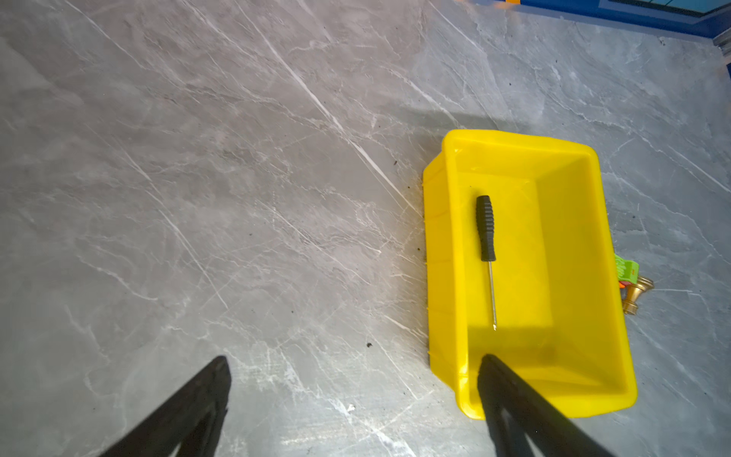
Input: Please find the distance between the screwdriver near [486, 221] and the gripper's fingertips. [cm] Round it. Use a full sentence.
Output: The straight-line distance between the gripper tips and the screwdriver near [486, 221] is 26 cm.
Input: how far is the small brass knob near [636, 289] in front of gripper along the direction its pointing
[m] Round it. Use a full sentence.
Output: Looking down the gripper's axis, the fingertips are behind the small brass knob near [636, 289] by 0.19 m.
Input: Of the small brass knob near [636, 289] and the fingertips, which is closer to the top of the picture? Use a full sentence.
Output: The small brass knob near [636, 289] is nearer the top of the picture than the fingertips.
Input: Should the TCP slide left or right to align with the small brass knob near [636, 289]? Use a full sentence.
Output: The side of the gripper that the small brass knob near [636, 289] is on is the right.
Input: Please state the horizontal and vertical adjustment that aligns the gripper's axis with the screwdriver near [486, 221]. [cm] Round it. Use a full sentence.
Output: The in-plane displacement from the gripper axis to the screwdriver near [486, 221] amounts to 15 cm right and 5 cm down.
